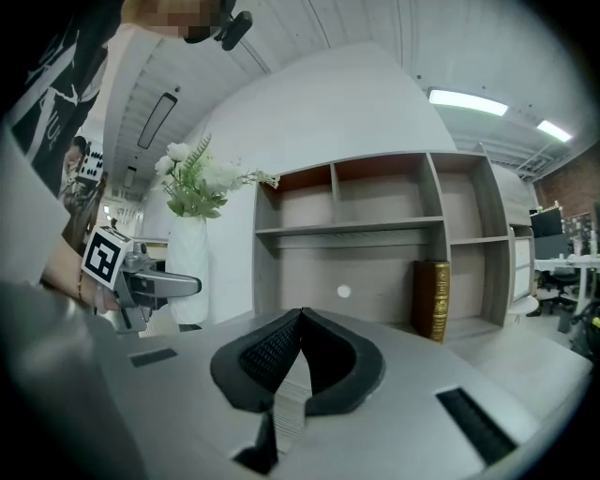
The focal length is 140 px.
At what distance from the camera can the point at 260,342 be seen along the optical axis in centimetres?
6.0

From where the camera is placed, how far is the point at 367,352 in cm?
5.1

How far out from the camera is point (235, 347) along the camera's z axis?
0.054 meters

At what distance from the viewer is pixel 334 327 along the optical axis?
75 mm

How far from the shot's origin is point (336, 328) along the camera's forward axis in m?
0.074

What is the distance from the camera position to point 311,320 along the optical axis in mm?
87

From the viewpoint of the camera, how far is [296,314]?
94 millimetres

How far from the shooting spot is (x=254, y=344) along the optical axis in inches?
2.27
